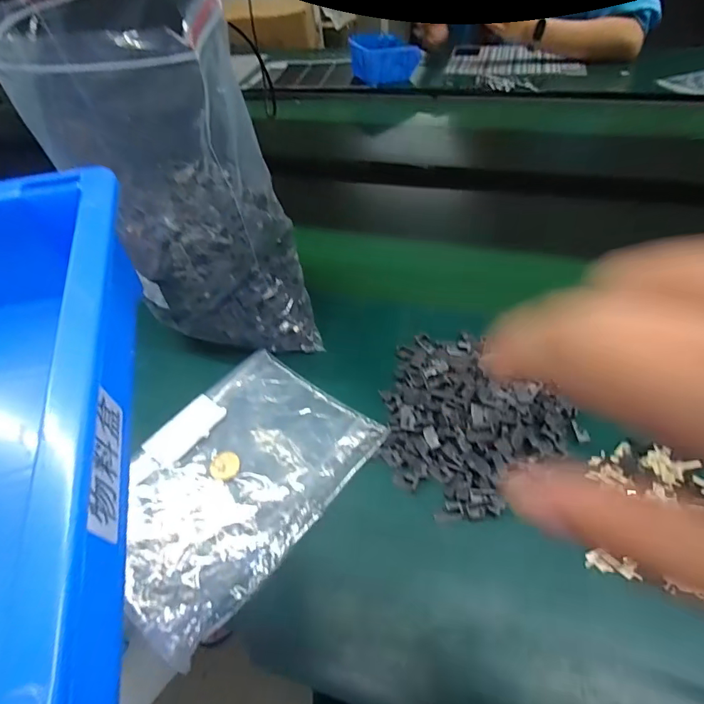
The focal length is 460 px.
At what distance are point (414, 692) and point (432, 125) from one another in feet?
3.21

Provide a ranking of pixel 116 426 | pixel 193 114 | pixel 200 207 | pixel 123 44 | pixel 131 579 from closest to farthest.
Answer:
pixel 116 426 → pixel 123 44 → pixel 193 114 → pixel 131 579 → pixel 200 207

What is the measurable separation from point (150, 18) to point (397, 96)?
0.73 metres

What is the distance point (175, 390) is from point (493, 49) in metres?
1.14

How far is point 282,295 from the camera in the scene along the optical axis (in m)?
0.45

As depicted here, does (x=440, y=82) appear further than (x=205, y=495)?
Yes

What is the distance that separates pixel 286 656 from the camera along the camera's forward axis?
1.019ft

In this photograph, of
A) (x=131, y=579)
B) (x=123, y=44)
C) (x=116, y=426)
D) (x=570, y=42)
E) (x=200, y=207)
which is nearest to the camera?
(x=116, y=426)

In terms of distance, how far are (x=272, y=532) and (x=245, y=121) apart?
32.7 centimetres

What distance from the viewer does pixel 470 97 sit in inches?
36.60

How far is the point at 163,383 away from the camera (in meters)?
0.55

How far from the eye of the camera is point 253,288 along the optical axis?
0.44 metres

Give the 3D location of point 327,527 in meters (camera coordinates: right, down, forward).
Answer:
(-0.019, 0.134, 0.352)

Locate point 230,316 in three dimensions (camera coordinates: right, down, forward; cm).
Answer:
(-11.7, -3.4, 44.3)

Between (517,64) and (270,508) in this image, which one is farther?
(517,64)

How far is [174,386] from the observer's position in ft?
1.84

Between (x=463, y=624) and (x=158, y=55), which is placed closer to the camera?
(x=158, y=55)

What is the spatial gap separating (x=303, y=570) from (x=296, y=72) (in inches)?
44.03

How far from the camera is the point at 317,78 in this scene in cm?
106.9

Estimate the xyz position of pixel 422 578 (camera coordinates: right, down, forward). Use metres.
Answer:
(0.050, 0.160, 0.324)

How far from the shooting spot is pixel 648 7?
0.95 m

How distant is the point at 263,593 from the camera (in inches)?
12.98

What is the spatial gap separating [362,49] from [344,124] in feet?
0.56
